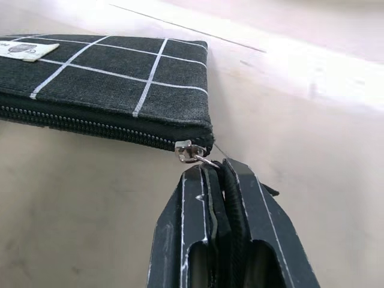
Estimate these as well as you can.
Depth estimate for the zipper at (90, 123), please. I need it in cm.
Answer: 10.1 centimeters
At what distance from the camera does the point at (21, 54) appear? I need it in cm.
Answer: 13.0 centimeters
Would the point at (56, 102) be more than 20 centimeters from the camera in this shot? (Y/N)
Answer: N
